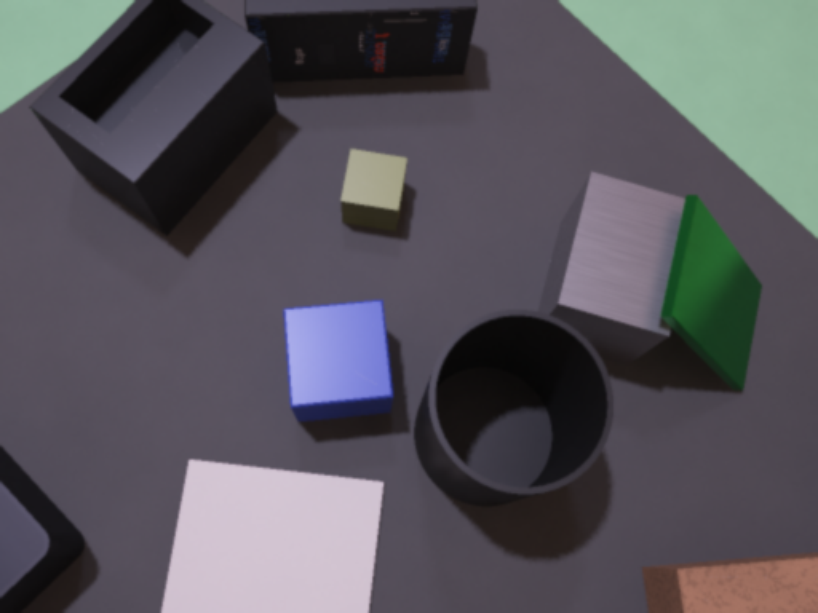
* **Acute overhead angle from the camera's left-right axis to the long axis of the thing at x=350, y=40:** 4°
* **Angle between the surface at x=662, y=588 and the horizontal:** 90°
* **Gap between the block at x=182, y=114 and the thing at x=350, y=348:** 2.9 in
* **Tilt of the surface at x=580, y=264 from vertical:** 90°
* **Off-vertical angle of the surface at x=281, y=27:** 0°
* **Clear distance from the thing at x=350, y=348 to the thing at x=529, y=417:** 0.4 in
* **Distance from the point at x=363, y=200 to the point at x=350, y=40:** 3.0 in
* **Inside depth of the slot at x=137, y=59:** 1.0 in
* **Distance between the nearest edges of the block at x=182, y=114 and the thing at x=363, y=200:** 1.9 in
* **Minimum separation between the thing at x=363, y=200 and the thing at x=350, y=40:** 2.0 in
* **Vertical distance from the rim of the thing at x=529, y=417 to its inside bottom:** 3.4 in
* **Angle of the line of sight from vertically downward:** 16°
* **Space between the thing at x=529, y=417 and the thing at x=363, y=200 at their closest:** 2.8 in
